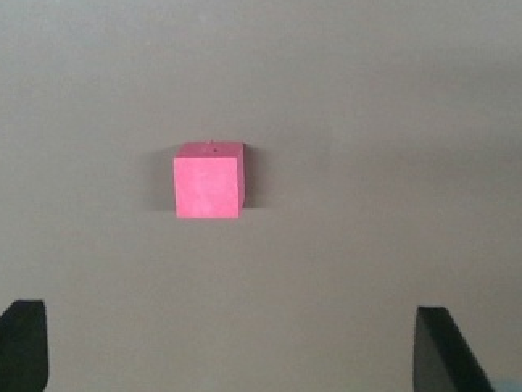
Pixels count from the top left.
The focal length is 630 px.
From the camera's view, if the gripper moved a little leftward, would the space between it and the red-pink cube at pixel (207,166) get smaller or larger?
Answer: smaller
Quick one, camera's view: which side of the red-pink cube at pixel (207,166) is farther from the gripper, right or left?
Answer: left
